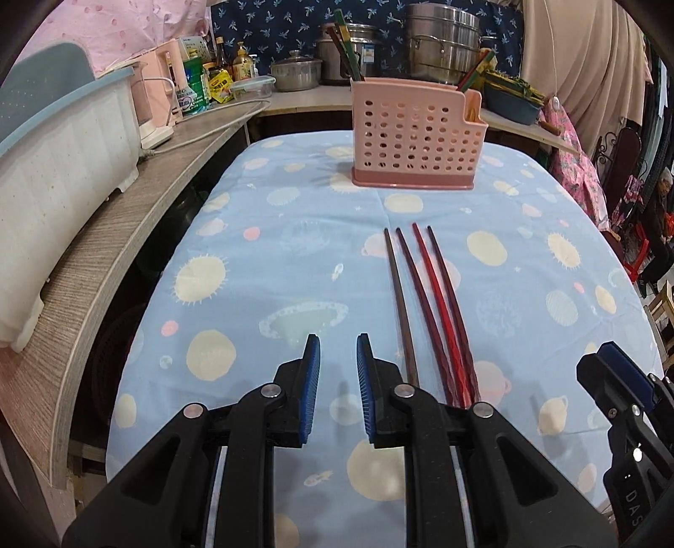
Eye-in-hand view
Not the pixel distance, the real one: how far is the spot at [413, 262] from the spot at [502, 96], in centimeters? Return JSON. -> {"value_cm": 81.3}
how far apart the spot at [391, 417] and the spot at [133, 312]
Measure in centimeters. Return JSON. -> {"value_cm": 58.4}
Give me the depth of the spot at [501, 213]. Measure in centimeters. Return JSON. -> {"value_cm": 30.1}
Is the camera more than 25 centimeters away from the spot at [502, 96]? Return JSON. -> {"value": true}
which of the spot at [413, 262] and the spot at [133, 312] does the camera see from farther away
Return JSON. -> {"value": "spot at [133, 312]"}
depth of the spot at [391, 417]
Measure in centimeters. Return JSON. -> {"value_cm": 7.0}
How far away does the spot at [485, 113] sit from the point where this was shot, in centimeters? Return JSON. -> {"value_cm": 62.2}
Q: distance between the spot at [485, 113] and the spot at [501, 213], in centimeters? Return JSON. -> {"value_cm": 59.9}
